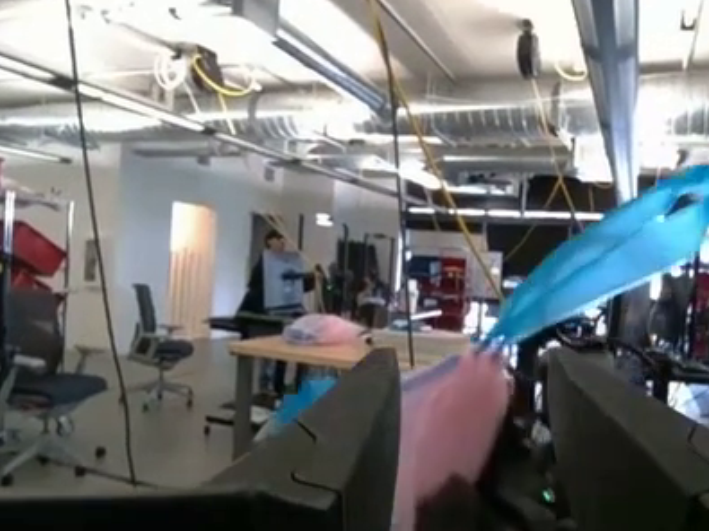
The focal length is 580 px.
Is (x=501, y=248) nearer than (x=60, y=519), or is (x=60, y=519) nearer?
(x=60, y=519)

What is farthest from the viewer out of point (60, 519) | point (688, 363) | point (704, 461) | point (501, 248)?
point (501, 248)

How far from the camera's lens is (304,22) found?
396.4cm

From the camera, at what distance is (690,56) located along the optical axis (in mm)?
3643

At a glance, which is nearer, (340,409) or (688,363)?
(340,409)

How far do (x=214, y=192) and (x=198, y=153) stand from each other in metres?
0.397

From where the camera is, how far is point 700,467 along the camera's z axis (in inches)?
2.30

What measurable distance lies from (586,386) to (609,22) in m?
2.636

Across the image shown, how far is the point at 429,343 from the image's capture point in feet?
8.711

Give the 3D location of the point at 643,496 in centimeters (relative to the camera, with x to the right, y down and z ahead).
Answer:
(3.5, 2.8, 6.5)

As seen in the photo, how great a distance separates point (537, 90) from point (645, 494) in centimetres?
448.9

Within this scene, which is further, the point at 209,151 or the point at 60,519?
the point at 209,151

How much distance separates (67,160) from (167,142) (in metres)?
0.837

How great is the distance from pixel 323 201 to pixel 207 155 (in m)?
1.200

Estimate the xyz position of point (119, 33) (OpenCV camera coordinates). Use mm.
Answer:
(-1641, -1644, 4379)

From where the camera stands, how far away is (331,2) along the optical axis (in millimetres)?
3729

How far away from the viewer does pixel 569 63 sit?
156.22 inches

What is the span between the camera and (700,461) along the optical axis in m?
0.060

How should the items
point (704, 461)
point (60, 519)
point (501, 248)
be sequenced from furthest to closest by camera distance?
point (501, 248) > point (704, 461) > point (60, 519)

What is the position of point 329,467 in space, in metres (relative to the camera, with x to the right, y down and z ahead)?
(-0.003, 0.022, 0.063)

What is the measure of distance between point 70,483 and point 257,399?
1.175 m

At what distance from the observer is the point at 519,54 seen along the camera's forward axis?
3778 millimetres

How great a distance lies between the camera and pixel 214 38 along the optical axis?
4.213 metres
